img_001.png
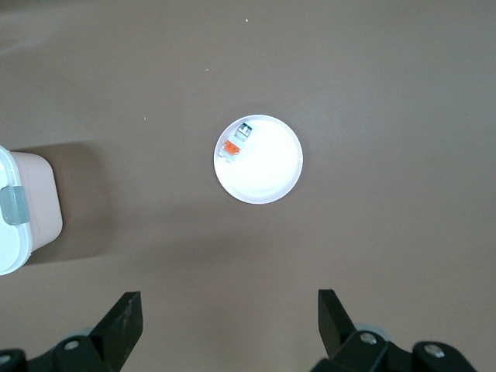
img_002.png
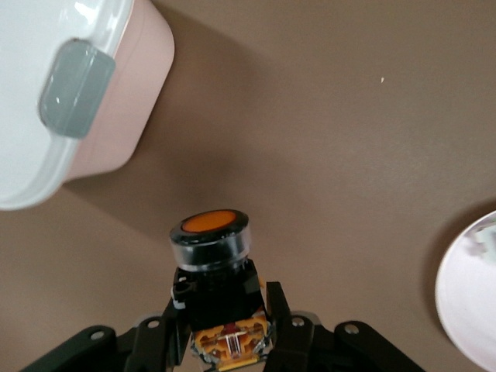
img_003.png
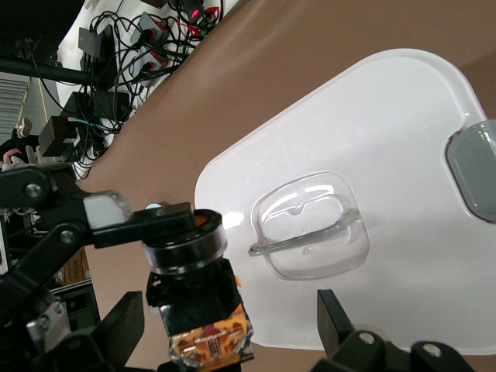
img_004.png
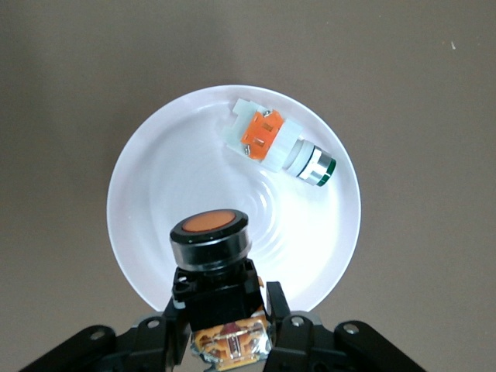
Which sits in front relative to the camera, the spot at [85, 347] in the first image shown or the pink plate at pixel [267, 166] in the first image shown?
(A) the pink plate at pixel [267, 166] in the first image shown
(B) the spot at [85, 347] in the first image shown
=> (B) the spot at [85, 347] in the first image shown
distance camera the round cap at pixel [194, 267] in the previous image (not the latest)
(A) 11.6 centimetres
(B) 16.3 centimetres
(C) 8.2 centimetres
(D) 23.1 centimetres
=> (A) 11.6 centimetres
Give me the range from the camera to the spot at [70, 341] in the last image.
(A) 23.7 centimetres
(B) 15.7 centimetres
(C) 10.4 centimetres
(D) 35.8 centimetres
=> (C) 10.4 centimetres
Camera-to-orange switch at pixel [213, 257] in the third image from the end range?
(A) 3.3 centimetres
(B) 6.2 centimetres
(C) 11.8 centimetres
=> (C) 11.8 centimetres
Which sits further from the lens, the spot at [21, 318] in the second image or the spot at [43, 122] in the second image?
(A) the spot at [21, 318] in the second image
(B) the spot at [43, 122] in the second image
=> (A) the spot at [21, 318] in the second image
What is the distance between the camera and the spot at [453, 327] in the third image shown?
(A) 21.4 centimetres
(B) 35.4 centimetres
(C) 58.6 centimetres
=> (A) 21.4 centimetres
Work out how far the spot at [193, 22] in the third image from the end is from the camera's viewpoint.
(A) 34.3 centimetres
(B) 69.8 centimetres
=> (A) 34.3 centimetres
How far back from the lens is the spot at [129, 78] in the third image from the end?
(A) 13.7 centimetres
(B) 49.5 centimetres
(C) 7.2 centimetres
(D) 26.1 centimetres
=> (D) 26.1 centimetres
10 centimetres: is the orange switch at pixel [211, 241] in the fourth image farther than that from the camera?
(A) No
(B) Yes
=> (B) Yes
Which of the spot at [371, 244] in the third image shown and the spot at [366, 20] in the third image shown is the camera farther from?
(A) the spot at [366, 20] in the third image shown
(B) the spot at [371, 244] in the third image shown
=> (A) the spot at [366, 20] in the third image shown
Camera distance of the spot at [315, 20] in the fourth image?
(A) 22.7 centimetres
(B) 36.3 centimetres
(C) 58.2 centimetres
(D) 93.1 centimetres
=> (A) 22.7 centimetres
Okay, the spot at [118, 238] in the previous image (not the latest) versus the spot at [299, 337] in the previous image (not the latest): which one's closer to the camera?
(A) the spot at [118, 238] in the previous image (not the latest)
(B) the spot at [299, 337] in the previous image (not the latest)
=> (A) the spot at [118, 238] in the previous image (not the latest)
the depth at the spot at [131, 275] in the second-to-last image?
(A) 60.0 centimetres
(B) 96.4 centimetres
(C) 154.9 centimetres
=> (B) 96.4 centimetres
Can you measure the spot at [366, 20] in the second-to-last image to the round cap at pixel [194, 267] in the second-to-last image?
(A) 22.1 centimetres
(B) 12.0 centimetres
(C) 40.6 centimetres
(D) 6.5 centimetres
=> (C) 40.6 centimetres
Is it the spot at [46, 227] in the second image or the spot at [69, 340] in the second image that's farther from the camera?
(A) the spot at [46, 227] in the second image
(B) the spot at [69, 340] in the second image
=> (A) the spot at [46, 227] in the second image
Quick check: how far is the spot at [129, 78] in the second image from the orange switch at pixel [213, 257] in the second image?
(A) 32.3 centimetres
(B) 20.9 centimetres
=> (B) 20.9 centimetres
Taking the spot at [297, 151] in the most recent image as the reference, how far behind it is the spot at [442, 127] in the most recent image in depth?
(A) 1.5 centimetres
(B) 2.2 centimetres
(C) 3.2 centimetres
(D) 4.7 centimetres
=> (C) 3.2 centimetres
